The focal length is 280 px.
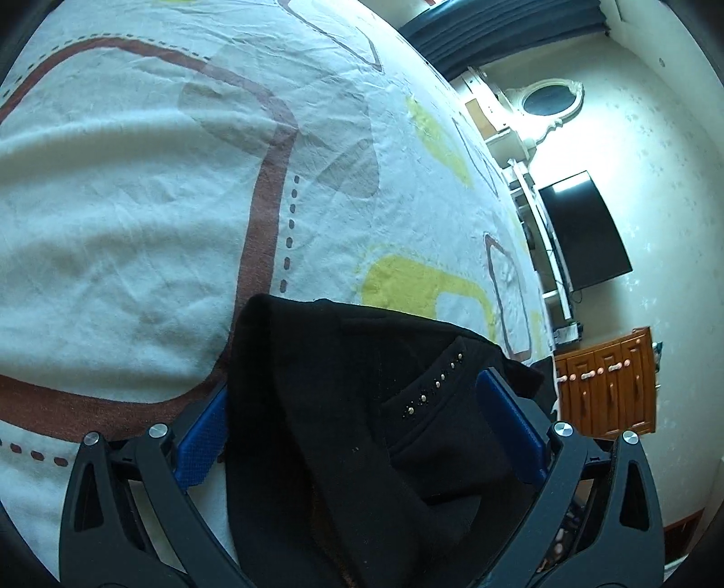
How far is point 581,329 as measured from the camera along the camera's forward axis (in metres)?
1.516

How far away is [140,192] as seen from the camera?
0.084 meters

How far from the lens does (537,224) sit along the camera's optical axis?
1.655 metres

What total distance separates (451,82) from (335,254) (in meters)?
3.231

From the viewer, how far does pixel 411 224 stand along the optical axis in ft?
0.792

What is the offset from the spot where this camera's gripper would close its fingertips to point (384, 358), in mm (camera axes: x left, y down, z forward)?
(-14, 4, 29)

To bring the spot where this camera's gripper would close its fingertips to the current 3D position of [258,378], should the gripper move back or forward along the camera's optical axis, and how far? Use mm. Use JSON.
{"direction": "back", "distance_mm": 26}

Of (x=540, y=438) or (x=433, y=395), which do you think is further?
(x=433, y=395)

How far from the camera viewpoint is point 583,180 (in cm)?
155.0

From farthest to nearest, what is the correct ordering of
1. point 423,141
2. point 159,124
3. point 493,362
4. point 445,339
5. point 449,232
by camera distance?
point 423,141, point 449,232, point 493,362, point 445,339, point 159,124

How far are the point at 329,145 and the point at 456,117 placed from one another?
82.1cm

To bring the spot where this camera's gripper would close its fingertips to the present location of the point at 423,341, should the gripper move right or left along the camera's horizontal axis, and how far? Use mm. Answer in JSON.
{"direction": "right", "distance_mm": 43}

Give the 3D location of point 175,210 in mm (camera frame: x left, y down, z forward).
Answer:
(79, -35, 96)

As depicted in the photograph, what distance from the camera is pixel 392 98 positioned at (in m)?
0.341

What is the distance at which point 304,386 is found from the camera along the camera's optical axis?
0.370ft

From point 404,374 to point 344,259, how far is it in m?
0.080

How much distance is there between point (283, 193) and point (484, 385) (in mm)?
138

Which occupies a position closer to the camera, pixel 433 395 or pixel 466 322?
pixel 433 395

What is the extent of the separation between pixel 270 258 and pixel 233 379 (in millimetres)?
58

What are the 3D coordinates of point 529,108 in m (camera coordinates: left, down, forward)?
(-1.728, -1.892, 2.019)

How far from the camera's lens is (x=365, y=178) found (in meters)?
0.210

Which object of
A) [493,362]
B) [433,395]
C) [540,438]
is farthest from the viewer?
[493,362]

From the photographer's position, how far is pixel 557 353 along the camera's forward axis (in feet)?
4.935

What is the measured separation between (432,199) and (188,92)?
0.267 metres

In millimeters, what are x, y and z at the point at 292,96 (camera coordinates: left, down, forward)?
(54, -153, 175)

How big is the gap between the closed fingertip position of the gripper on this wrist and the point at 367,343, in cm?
2.1
